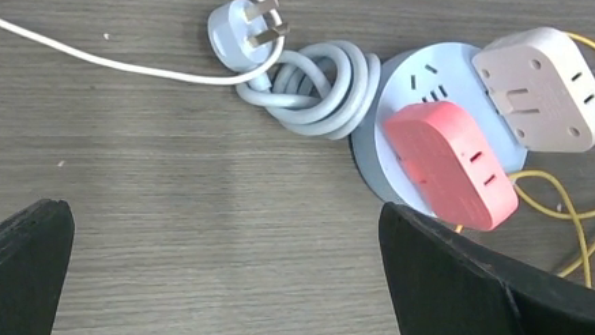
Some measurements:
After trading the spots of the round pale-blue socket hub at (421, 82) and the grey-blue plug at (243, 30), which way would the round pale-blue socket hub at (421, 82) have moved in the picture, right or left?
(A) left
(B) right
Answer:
A
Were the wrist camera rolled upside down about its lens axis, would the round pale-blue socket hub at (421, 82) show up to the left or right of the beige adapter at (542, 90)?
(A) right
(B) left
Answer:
A
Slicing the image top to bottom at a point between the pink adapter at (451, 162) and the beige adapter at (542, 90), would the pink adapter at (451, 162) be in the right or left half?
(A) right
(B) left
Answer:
B
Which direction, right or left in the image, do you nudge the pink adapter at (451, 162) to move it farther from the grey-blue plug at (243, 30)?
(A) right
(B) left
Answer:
A
